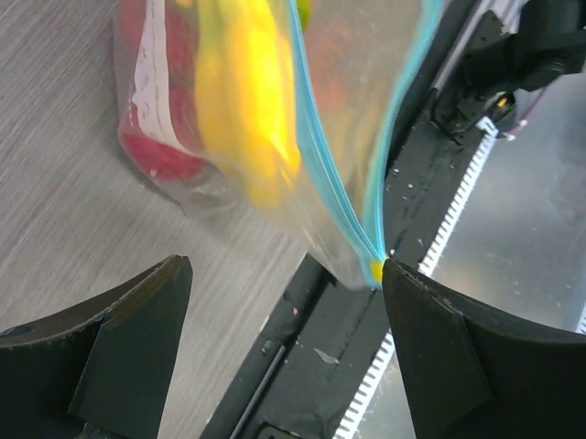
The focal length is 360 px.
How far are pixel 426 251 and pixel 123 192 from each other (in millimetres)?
355

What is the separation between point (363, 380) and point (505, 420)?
381 mm

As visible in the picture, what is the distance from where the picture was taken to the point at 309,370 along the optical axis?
1.278ft

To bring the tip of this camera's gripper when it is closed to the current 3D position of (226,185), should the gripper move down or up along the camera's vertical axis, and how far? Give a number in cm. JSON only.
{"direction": "up", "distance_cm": 5.4}

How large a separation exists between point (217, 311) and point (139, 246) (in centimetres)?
9.6

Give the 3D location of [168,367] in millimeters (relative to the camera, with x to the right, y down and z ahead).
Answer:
(-43, 50, 122)

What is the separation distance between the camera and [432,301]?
0.10 metres

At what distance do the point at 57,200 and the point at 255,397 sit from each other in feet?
0.88

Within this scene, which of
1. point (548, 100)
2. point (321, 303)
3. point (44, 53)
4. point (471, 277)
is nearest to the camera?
point (44, 53)

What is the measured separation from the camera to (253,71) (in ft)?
0.56

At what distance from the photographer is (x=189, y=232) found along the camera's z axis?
0.34 metres

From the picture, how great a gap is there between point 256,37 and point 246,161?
0.06 m

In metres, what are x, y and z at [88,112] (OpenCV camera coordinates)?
(-0.175, -0.093, 0.303)

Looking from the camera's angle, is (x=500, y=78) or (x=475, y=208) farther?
(x=475, y=208)

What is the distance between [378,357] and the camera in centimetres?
42.7

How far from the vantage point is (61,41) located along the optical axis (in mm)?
295

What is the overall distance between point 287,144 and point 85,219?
217mm

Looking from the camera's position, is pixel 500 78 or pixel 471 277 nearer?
pixel 500 78

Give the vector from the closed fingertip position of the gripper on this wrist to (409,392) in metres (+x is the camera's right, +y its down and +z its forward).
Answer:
(0.042, 0.039, -0.031)

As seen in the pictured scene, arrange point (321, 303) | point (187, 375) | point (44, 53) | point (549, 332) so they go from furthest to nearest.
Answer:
1. point (321, 303)
2. point (187, 375)
3. point (44, 53)
4. point (549, 332)

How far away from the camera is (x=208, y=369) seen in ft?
1.14

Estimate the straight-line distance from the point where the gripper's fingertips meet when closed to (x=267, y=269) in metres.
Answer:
0.23

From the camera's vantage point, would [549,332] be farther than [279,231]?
No

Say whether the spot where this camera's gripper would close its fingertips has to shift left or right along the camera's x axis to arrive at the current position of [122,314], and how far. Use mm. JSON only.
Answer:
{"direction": "left", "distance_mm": 40}

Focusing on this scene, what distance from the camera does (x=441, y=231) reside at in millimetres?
468

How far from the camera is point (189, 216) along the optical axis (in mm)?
339

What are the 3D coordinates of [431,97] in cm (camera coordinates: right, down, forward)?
(17.9, -16.2, 46.5)
